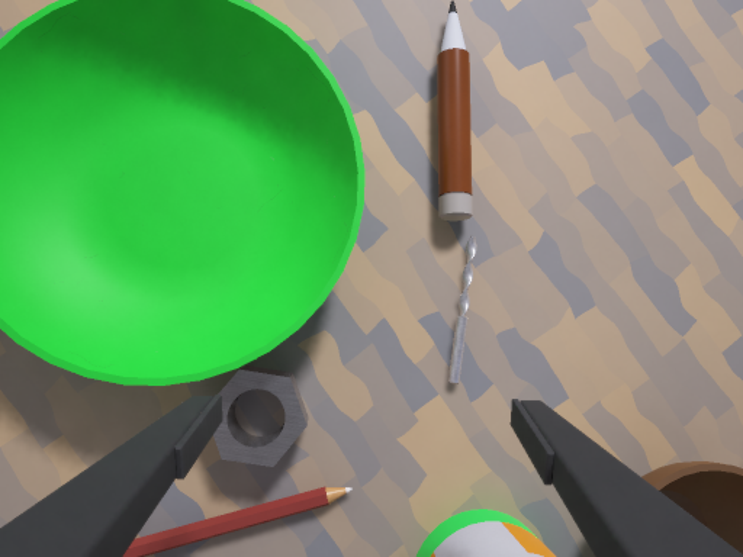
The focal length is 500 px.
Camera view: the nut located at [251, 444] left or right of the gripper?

Left

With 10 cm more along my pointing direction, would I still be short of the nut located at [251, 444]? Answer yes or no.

No

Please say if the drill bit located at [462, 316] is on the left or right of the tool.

Right

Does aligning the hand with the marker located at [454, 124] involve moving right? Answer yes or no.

Yes

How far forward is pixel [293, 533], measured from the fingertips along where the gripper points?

5.2 cm

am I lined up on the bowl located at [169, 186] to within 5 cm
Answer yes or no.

No

